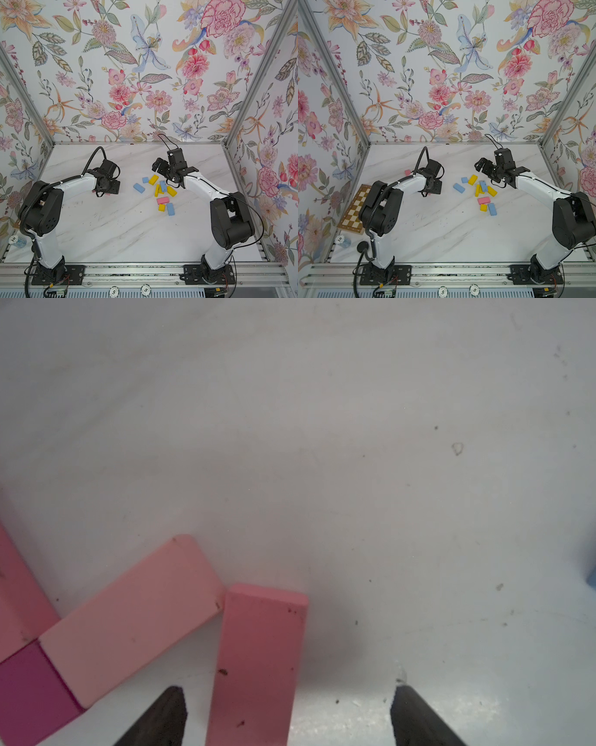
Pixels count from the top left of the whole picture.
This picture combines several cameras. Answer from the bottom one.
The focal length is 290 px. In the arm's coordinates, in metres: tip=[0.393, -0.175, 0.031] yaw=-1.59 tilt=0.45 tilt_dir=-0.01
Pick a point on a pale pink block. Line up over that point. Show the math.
Pale pink block: at (135, 619)
Spot straight below the gripper: (290, 698)
Gap right in the picture ≈ -0.053 m
Gap up in the picture ≈ 0.025 m
Picture right, in the arm's axes = (cos(yaw), sin(yaw)) = (cos(-1.59), sin(-1.59)) = (-0.019, -1.000)
Picture up, in the arm's axes = (-sin(yaw), cos(yaw)) = (1.000, -0.019)
Move = gap right × picture right + gap up × picture up = -0.053 × (-0.019, -1.000) + 0.025 × (1.000, -0.019) = (0.026, 0.053) m
New position = tip + move = (0.393, -0.175) + (0.026, 0.053) = (0.419, -0.122) m
Distance to move = √(0.026² + 0.053²) = 0.059 m
Lined up before moving (within 0.02 m)? 0.059 ≥ 0.02, so no
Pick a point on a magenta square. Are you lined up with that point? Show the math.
Magenta square: at (26, 696)
Spot straight below the gripper: (290, 698)
Gap right in the picture ≈ -0.092 m
Gap up in the picture ≈ -0.001 m
Picture right, in the arm's axes = (cos(yaw), sin(yaw)) = (cos(-1.59), sin(-1.59)) = (-0.019, -1.000)
Picture up, in the arm's axes = (-sin(yaw), cos(yaw)) = (1.000, -0.019)
Move = gap right × picture right + gap up × picture up = -0.092 × (-0.019, -1.000) + (-0.001) × (1.000, -0.019) = (0.001, 0.092) m
New position = tip + move = (0.393, -0.175) + (0.001, 0.092) = (0.394, -0.083) m
Distance to move = √(0.001² + 0.092²) = 0.092 m
Lined up (within 0.02 m)? 0.092 ≥ 0.02, so no
